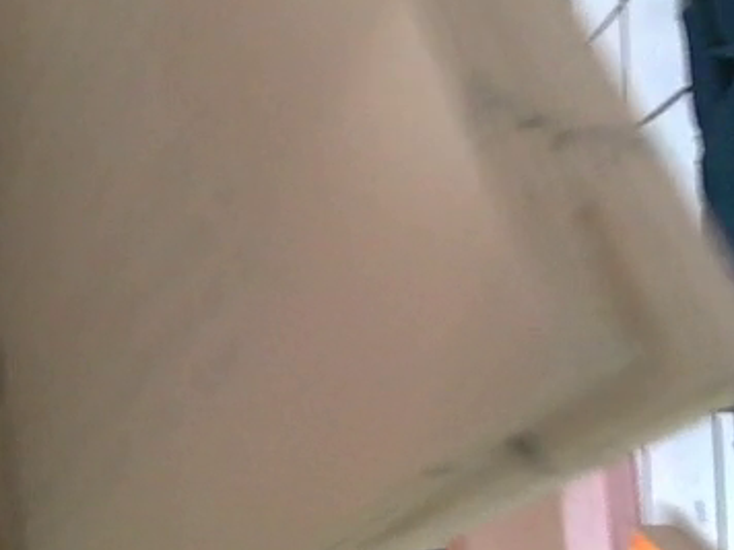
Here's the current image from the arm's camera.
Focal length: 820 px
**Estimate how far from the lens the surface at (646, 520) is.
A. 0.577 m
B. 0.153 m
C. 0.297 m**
A. 0.577 m

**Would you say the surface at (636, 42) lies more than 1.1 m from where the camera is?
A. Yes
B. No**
B. No

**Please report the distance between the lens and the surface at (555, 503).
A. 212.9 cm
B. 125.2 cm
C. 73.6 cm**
C. 73.6 cm

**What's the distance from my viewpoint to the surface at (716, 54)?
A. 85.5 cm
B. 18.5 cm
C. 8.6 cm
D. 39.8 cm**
D. 39.8 cm

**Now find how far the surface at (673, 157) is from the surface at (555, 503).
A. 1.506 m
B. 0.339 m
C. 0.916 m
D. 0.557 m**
B. 0.339 m

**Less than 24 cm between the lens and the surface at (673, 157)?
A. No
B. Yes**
A. No

